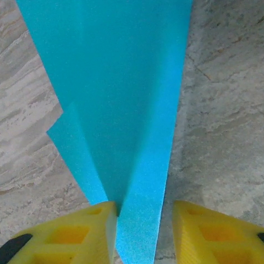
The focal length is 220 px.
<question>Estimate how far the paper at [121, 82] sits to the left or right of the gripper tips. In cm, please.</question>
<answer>Just about 1.1 centimeters left.</answer>
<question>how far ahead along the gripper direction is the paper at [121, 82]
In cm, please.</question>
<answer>3.5 centimeters along the approach axis.</answer>
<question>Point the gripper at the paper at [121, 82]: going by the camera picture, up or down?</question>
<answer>Go up.</answer>
